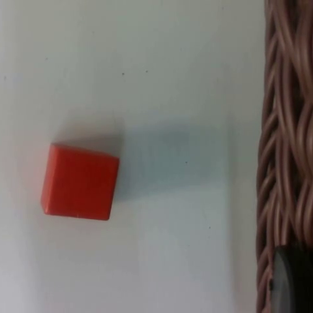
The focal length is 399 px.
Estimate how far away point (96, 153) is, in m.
0.184
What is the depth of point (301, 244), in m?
0.140
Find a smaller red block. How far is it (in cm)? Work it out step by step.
Position in the image: (78, 182)
Opposite edges: (73, 216), (85, 149)
Size in pixels = sqrt((85 - 73)**2 + (216 - 149)**2) = 68 px
Actual size ~ 3.2 cm
Depth = focal length * actual size / size in pixels = 399 * 3.2 / 68 = 18.8 cm
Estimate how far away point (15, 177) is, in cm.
19.1
